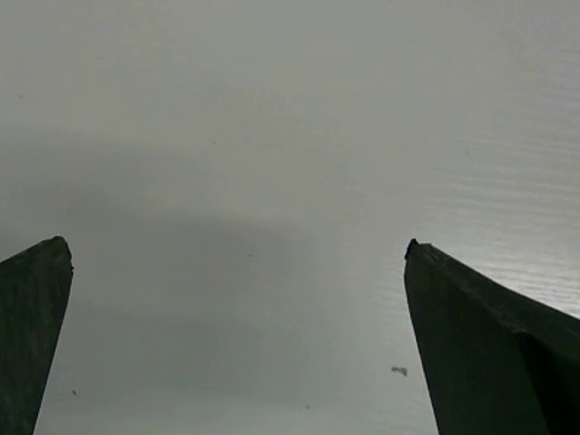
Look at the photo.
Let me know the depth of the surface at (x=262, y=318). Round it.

Around 25 cm

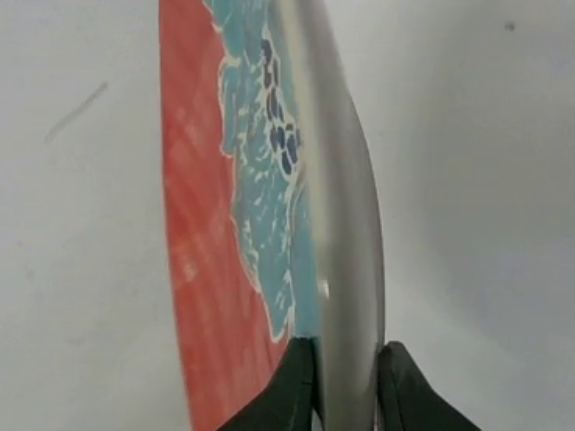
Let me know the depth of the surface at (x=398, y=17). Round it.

Around 44 cm

